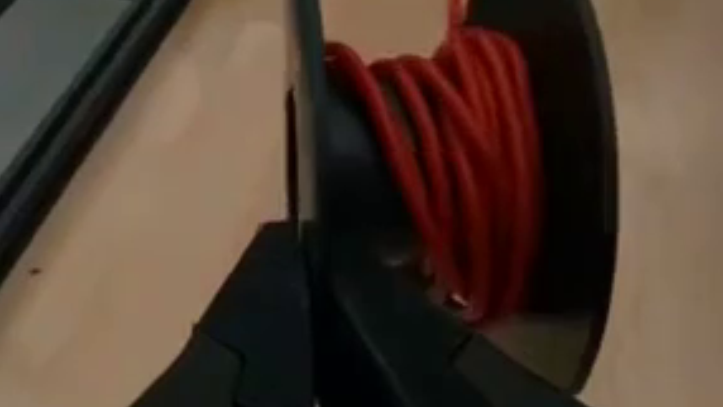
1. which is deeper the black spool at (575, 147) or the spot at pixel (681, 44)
the spot at pixel (681, 44)
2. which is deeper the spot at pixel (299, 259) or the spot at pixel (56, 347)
the spot at pixel (56, 347)
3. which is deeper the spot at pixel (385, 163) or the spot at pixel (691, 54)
the spot at pixel (691, 54)
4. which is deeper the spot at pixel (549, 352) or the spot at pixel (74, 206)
the spot at pixel (74, 206)
